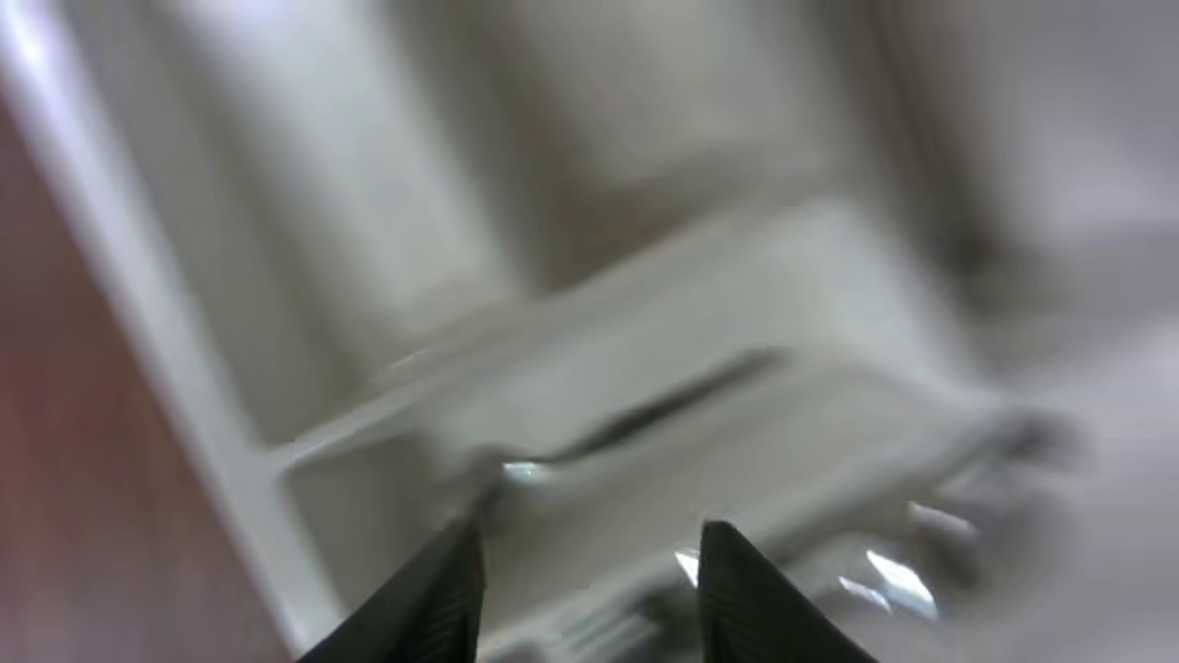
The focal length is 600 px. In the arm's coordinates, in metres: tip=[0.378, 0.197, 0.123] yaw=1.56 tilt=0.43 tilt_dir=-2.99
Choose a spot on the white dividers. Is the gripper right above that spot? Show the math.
White dividers: pixel (553, 396)
Spot straight below the gripper: (610, 420)
Offset right in the image: about -0.022 m
Offset up in the image: about 0.008 m
Image right, in the arm's axes = (cos(yaw), sin(yaw)) = (cos(1.56), sin(1.56)) = (0.011, 1.000)
Image up, in the arm's axes = (-sin(yaw), cos(yaw)) = (-1.000, 0.011)
Move = offset right * image right + offset up * image up = -0.022 * (0.011, 1.000) + 0.008 * (-1.000, 0.011) = (-0.008, -0.022) m
Goal = tip + move = (0.378, 0.197) + (-0.008, -0.022) = (0.370, 0.175) m
Length of the move = sqrt((-0.008)^2 + (-0.022)^2) = 0.023 m
Lined up (within 0.02 m)? 0.023 >= 0.02, so no
